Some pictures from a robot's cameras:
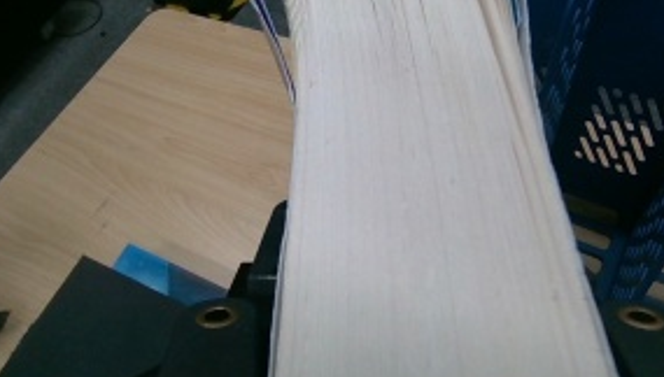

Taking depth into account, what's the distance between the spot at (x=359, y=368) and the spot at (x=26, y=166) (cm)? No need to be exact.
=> 65 cm.
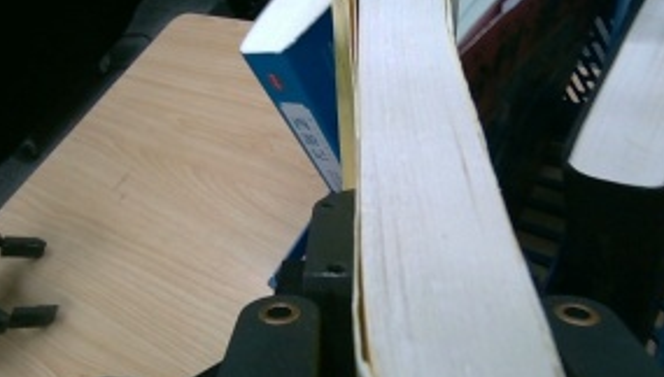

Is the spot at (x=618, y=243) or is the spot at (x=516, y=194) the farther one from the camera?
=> The spot at (x=516, y=194).
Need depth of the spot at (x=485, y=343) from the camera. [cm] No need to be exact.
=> 6 cm.
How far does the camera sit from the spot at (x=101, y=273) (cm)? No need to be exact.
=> 53 cm.
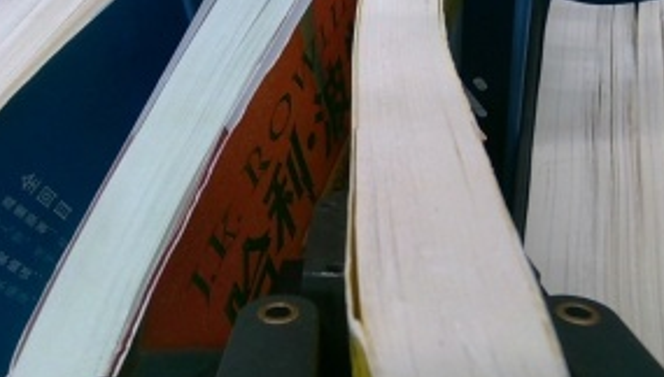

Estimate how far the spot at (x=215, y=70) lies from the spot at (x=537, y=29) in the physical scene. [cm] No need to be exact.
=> 9 cm.
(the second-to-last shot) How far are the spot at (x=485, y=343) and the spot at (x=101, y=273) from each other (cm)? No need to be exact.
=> 54 cm.
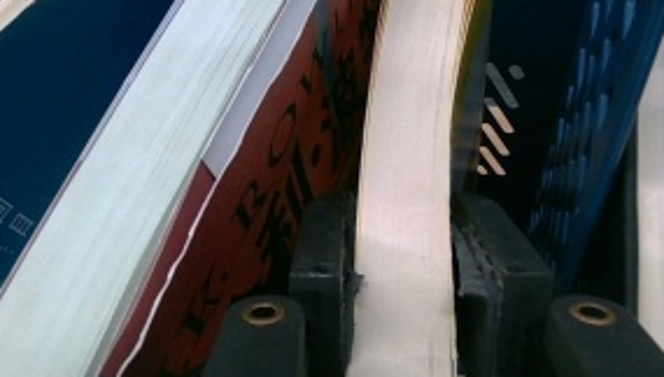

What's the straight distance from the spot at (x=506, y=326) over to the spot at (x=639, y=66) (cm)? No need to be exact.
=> 5 cm.
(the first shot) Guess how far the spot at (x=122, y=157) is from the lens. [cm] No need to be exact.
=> 58 cm.
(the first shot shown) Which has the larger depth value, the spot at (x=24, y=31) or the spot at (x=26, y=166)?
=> The spot at (x=24, y=31).
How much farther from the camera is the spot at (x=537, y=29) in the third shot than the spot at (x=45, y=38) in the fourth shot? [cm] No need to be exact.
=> 4 cm.
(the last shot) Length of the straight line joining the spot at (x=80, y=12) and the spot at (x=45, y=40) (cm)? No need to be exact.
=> 1 cm.
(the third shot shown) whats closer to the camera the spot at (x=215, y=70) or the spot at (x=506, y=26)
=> The spot at (x=215, y=70).
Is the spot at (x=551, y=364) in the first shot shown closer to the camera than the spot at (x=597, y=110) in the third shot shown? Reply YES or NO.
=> YES.
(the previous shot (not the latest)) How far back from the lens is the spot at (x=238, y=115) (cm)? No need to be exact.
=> 10 cm.
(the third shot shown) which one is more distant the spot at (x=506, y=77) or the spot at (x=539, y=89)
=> The spot at (x=506, y=77).
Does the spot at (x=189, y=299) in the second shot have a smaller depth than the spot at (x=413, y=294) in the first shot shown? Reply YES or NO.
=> NO.
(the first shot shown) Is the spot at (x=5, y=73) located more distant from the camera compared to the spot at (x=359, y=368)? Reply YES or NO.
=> YES.
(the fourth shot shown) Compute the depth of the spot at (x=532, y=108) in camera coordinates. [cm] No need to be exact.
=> 22 cm.
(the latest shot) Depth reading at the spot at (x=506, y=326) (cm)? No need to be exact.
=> 7 cm.
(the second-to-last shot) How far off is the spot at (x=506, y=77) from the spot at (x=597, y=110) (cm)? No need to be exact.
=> 11 cm.
